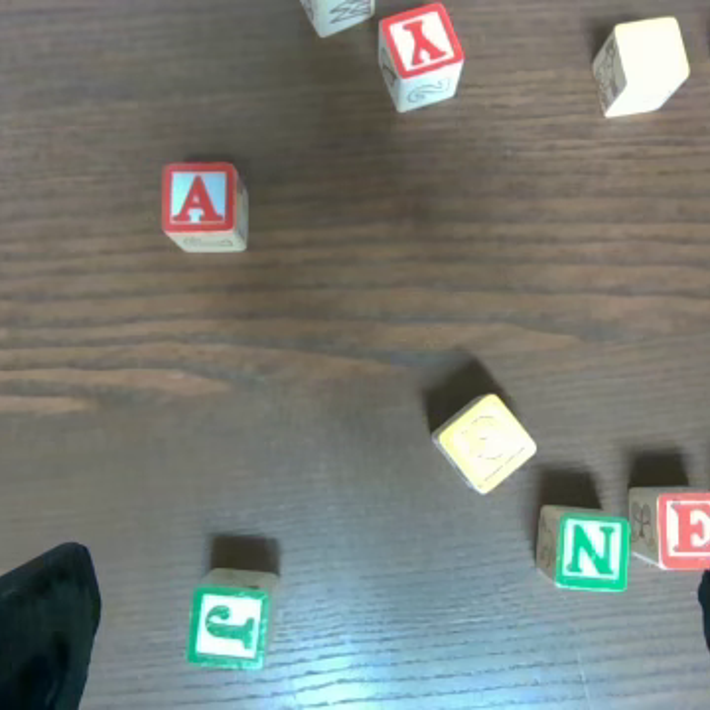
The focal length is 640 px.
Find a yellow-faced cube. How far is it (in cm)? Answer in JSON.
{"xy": [484, 442], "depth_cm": 26.0}
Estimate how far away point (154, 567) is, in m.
0.277
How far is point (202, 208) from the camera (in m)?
0.264
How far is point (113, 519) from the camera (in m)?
0.278
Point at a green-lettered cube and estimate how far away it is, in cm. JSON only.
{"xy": [229, 624], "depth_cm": 24.7}
